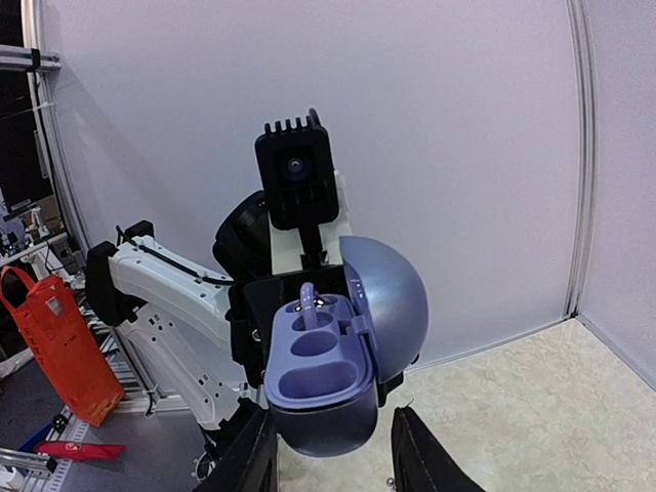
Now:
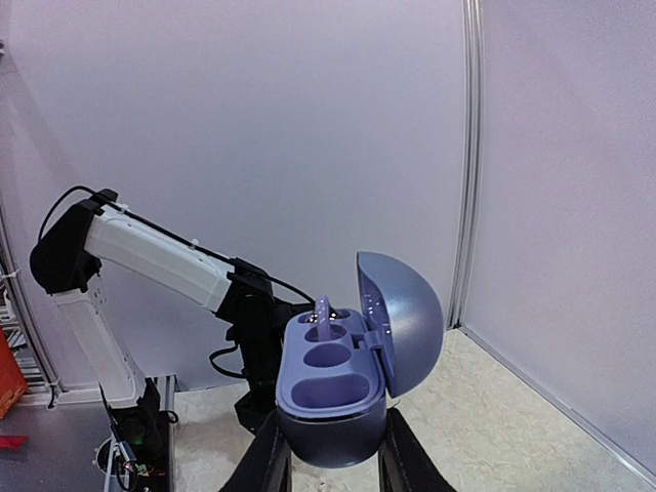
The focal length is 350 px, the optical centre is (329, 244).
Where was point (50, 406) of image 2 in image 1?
[148, 413]
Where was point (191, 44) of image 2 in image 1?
[266, 25]
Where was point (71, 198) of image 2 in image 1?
[155, 205]
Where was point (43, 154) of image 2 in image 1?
[119, 163]
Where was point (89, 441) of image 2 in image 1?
[189, 451]
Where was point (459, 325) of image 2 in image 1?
[576, 313]
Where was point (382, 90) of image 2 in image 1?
[488, 58]
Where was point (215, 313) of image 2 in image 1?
moved
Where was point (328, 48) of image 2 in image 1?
[422, 15]
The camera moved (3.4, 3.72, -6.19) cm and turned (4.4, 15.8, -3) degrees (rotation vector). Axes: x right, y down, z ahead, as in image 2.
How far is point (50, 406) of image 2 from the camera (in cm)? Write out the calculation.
Same point in image 1: (148, 413)
Lens distortion: too large to triangulate
Estimated depth ~ 53.3 cm
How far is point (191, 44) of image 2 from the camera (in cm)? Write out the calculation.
Same point in image 1: (266, 25)
Lens distortion: too large to triangulate
Estimated depth ~ 50.9 cm
